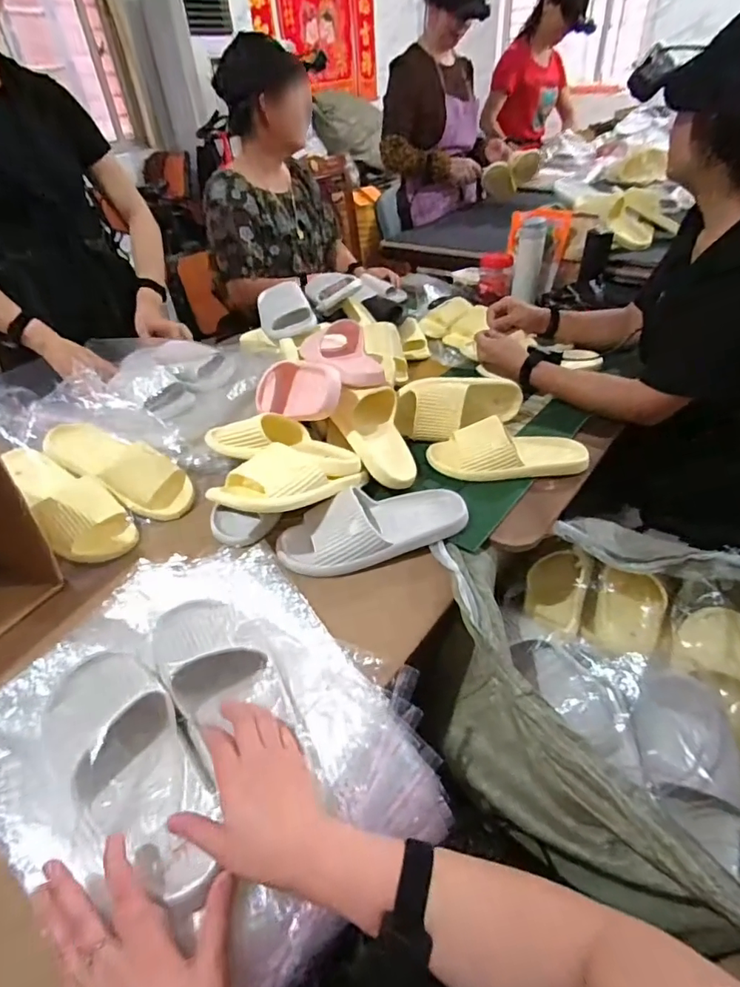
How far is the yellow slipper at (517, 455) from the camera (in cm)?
83.8
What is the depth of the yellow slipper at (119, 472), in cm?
81.5
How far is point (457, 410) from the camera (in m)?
0.871
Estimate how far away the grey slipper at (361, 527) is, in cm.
71.2
